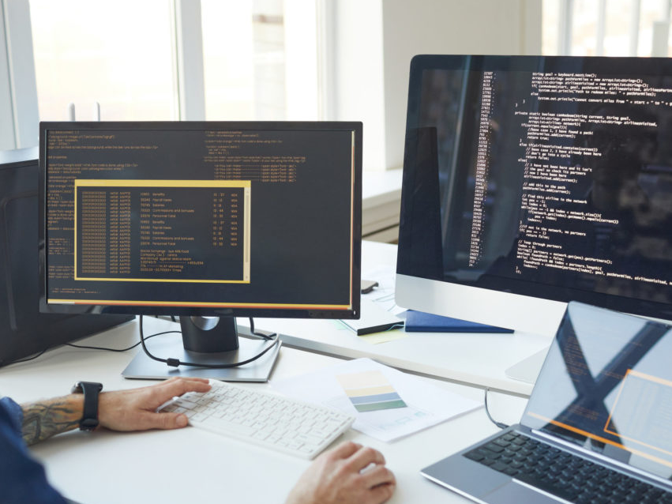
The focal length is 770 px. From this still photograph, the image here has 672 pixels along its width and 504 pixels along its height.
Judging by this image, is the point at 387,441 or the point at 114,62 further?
the point at 114,62

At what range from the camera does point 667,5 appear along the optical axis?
21.8 feet

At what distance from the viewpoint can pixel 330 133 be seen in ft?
4.27

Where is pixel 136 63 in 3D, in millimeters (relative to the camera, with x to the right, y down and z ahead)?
(-673, -635, 2642)

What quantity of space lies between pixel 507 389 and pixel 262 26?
230 centimetres

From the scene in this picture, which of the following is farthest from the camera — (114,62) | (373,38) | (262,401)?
(373,38)

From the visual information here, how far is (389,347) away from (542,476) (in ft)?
1.73

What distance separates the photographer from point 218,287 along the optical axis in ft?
4.38

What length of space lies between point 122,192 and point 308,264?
34cm

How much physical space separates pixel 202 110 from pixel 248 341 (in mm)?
1546

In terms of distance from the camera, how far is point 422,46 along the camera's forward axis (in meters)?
3.46

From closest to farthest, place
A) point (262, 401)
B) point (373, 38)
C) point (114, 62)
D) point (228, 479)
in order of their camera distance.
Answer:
point (228, 479), point (262, 401), point (114, 62), point (373, 38)

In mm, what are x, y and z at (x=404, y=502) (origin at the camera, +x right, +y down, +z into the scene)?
(84, 307, 941)

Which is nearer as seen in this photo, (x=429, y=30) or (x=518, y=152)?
(x=518, y=152)

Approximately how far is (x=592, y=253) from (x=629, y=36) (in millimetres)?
5599

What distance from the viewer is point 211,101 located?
2.95m

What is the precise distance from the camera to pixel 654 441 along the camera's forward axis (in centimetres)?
97

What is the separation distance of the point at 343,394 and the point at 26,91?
148 centimetres

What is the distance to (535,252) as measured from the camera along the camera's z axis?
1.26m

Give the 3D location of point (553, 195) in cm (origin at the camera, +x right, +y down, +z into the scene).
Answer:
(35, -9, 124)

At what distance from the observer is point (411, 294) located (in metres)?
1.42

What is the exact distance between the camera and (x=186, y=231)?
1.34 m

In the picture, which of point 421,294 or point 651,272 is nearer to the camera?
point 651,272
